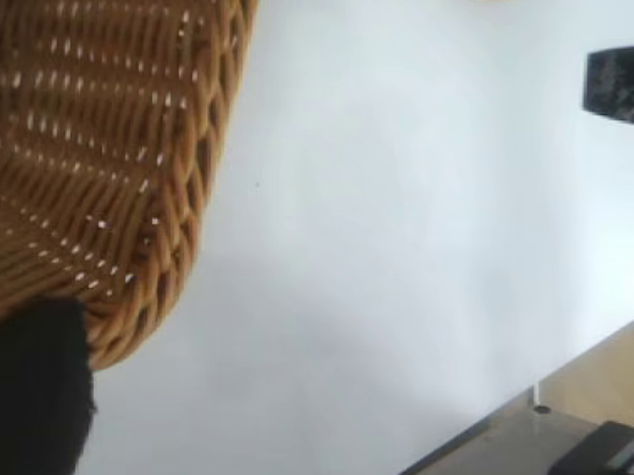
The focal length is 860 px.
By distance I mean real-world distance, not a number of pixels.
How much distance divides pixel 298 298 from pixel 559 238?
26.0 cm

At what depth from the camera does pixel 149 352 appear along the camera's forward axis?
347mm

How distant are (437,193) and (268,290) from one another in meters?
0.129

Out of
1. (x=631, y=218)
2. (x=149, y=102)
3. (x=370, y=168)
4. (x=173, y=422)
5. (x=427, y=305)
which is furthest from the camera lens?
(x=631, y=218)

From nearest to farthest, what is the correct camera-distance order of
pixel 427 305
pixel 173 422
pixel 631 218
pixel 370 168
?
pixel 173 422 → pixel 370 168 → pixel 427 305 → pixel 631 218

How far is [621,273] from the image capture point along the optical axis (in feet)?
2.245

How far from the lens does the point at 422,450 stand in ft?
1.679

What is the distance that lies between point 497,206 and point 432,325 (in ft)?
0.285

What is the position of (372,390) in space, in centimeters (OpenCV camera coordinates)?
(2.9, 8.0, 46.0)

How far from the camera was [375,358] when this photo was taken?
0.456 meters

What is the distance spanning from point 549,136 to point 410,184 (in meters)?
0.149

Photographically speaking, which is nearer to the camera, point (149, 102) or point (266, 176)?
point (149, 102)

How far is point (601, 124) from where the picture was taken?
604 millimetres

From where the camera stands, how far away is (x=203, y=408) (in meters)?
0.373

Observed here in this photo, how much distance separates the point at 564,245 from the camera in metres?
0.598

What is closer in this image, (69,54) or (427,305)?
(69,54)

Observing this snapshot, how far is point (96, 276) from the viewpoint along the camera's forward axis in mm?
238

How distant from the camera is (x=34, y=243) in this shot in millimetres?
249

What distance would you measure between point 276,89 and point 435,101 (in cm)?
11.7

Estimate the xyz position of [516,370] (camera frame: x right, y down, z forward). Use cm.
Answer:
(13.3, 8.9, 58.1)

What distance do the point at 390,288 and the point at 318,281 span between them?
2.26 inches

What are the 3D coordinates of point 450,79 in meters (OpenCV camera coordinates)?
(0.072, -0.086, 0.461)

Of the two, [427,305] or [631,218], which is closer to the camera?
[427,305]
